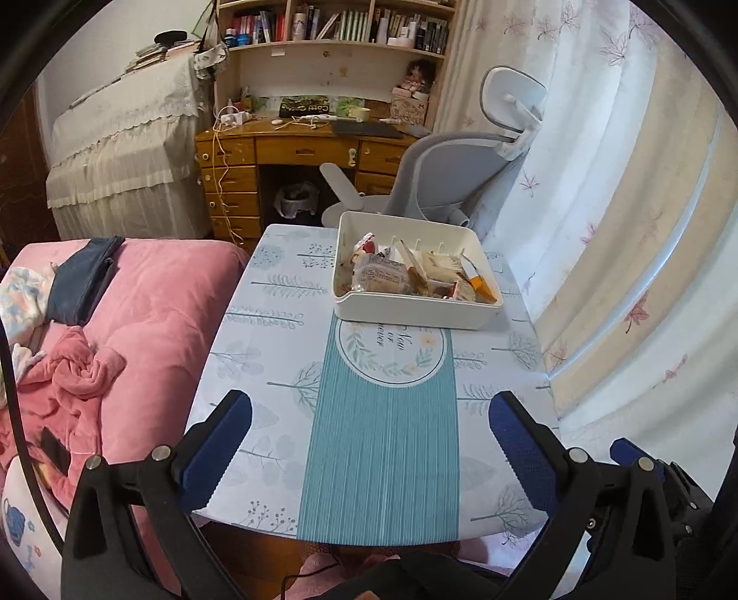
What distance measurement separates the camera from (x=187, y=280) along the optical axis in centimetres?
71.7

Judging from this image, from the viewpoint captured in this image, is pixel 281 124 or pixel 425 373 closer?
pixel 425 373

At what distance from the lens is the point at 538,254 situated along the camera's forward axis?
1.989 feet

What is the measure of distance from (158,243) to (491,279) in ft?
3.512

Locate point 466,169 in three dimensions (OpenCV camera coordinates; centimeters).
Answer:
(28.8, -41.9, 72.0)

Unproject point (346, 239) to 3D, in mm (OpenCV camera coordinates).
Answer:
(-51, -175, 665)

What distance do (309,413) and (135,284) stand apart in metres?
0.754

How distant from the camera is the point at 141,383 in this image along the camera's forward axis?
509 mm

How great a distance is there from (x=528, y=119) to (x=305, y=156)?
1.021m

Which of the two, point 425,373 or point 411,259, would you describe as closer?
point 425,373

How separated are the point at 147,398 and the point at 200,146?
1236 millimetres

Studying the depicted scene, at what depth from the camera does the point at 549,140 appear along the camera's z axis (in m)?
0.450

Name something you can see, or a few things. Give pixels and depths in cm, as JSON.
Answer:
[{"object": "white bin", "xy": [415, 314], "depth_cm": 51.5}, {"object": "teal runner", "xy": [383, 439], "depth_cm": 41.0}, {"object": "snacks", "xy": [411, 275], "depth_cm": 53.7}, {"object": "pink bed", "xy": [139, 314], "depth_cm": 63.1}, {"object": "grey chair", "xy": [443, 180], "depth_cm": 72.4}, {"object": "table", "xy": [277, 333], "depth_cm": 50.5}]

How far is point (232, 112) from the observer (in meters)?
1.173

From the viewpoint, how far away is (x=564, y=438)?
0.422m

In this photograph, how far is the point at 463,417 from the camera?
1.458ft

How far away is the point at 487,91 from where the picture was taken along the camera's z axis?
0.441 meters

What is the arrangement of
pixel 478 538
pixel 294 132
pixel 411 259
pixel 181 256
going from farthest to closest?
1. pixel 294 132
2. pixel 181 256
3. pixel 411 259
4. pixel 478 538
